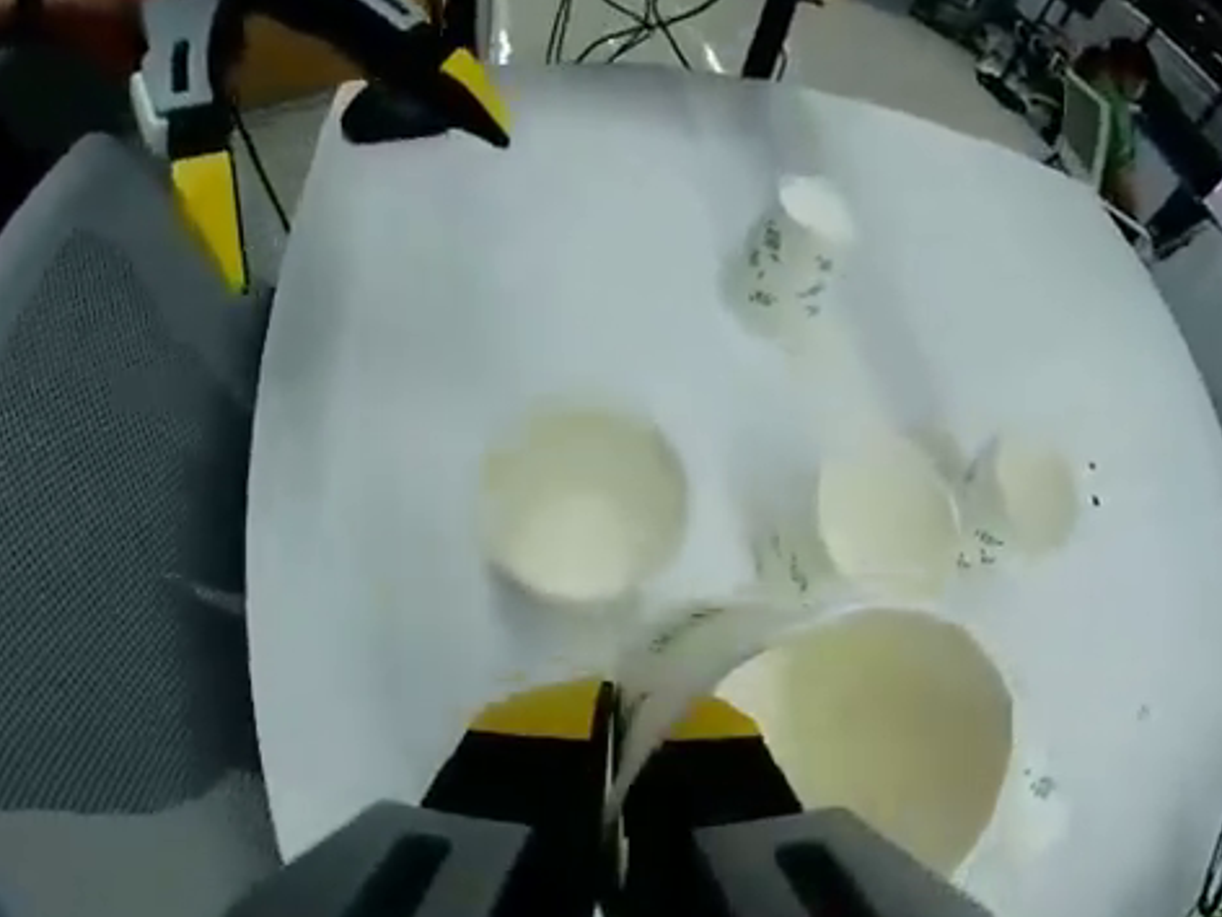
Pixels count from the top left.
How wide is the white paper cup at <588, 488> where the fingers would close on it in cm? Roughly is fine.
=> 6 centimeters
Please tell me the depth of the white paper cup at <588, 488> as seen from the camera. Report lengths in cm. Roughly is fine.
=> 17 centimeters
